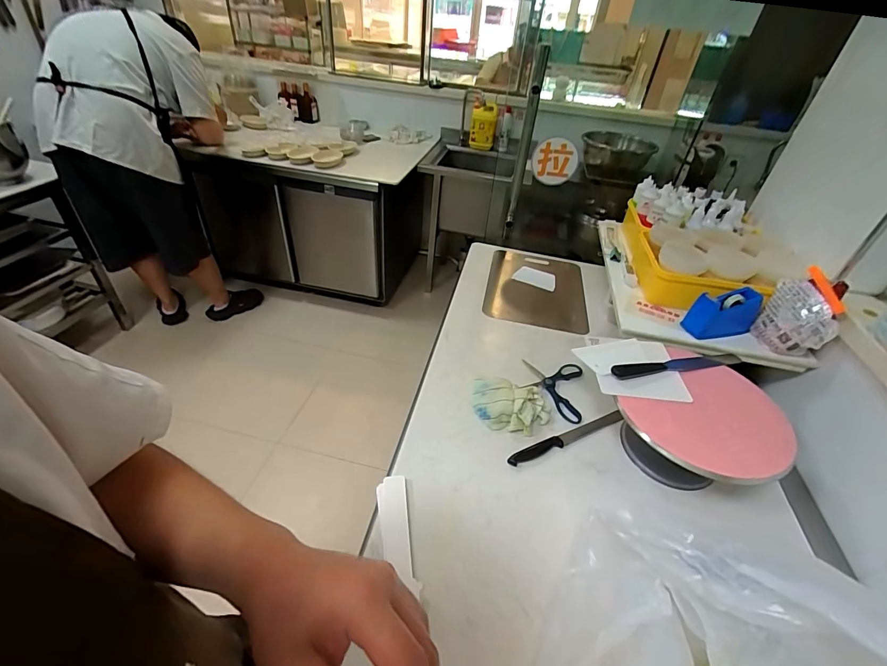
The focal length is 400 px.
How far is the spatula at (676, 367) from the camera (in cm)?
77.9
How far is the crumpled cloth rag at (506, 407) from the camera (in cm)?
83.6
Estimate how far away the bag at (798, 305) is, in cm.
80.8
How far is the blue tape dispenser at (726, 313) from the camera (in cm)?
85.0
